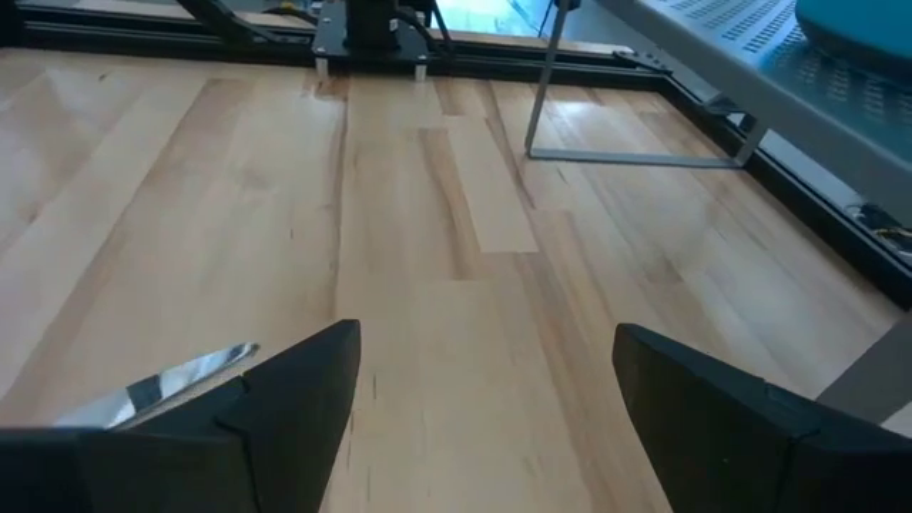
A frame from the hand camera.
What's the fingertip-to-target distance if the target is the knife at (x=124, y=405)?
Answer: 19 cm in a straight line.
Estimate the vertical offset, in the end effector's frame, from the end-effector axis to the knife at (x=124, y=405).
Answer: Move 8 cm down.
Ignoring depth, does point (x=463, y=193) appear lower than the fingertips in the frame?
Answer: No.
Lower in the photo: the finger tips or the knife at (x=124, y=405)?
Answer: The knife at (x=124, y=405) is lower in the photo.
